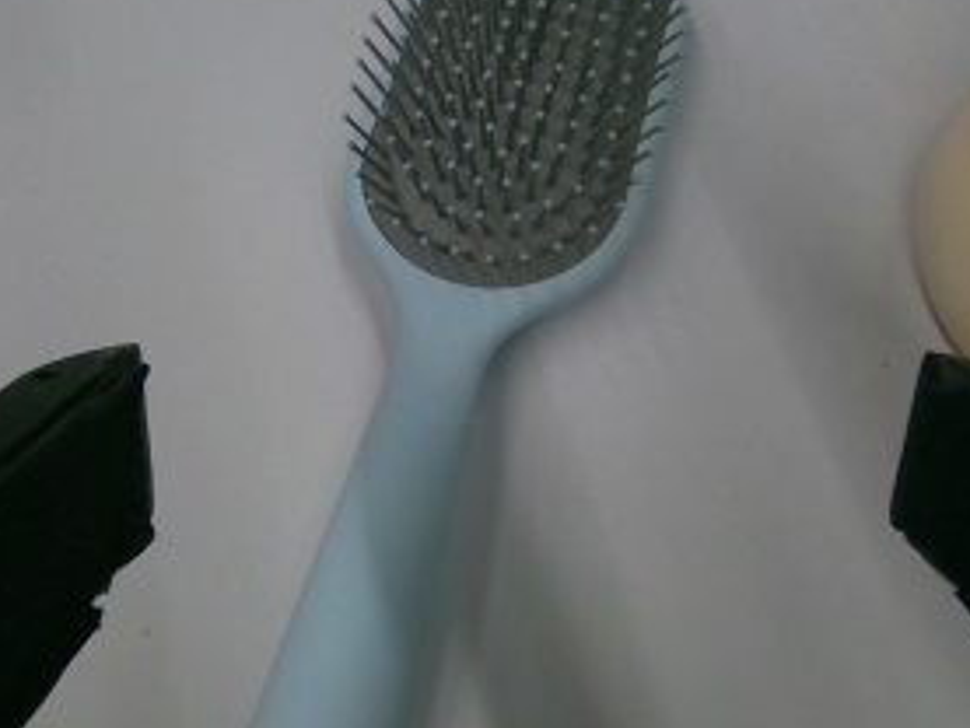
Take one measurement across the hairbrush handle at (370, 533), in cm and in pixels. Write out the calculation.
Actual size ≈ 2.4 cm
Edge pixels: (331, 519), (443, 560)
Size in the image = √((443 - 331)² + (560 - 519)²) = 119 px
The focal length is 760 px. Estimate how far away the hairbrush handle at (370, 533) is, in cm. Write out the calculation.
Distance = focal length × actual size / size in the image = 760 × 2.4 / 119 = 15.3 cm
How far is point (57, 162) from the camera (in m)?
0.207
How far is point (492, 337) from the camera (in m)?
0.167
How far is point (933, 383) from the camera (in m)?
0.072
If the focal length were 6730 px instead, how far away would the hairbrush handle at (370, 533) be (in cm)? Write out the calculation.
Distance = focal length × actual size / size in the image = 6730 × 2.4 / 119 = 135.7 cm
